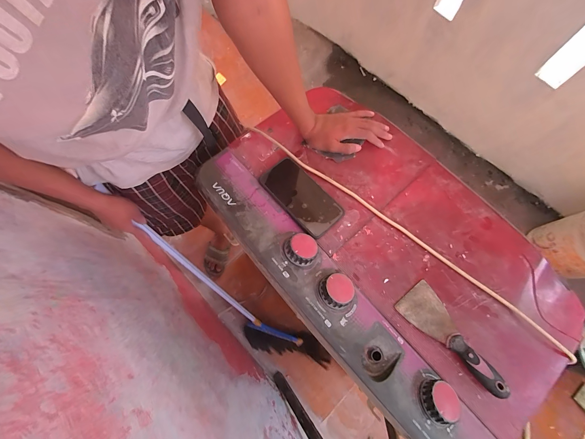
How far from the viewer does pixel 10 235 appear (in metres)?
0.490

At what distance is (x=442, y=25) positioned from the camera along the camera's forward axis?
1255 mm

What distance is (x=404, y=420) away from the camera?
1.233ft

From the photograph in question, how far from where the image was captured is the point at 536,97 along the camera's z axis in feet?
3.871

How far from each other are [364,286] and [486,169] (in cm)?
157.4

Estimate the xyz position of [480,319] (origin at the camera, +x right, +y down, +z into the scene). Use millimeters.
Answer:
(322, 171, 463)

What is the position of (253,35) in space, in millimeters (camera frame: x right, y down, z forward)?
(-48, -229, 337)

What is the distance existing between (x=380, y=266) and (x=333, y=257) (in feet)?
0.281

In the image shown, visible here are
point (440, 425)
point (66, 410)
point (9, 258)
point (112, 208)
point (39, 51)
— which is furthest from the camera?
point (112, 208)

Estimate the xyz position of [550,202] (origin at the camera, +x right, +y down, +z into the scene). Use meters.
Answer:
(1.398, -0.093, 1.461)

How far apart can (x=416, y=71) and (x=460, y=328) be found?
5.002 ft

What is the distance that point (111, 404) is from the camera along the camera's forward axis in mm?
393

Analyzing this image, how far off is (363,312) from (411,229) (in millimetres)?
182

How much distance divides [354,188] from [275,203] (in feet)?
0.518

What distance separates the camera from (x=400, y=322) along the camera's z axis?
1.518 feet

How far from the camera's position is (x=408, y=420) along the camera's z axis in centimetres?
37.7

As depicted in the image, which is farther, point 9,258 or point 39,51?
point 9,258

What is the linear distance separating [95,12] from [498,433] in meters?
0.699

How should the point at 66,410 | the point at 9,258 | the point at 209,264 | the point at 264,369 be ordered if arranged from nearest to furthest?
the point at 66,410
the point at 9,258
the point at 264,369
the point at 209,264

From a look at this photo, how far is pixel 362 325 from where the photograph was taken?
436 millimetres

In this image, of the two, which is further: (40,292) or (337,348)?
(40,292)

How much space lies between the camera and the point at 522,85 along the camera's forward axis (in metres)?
1.195
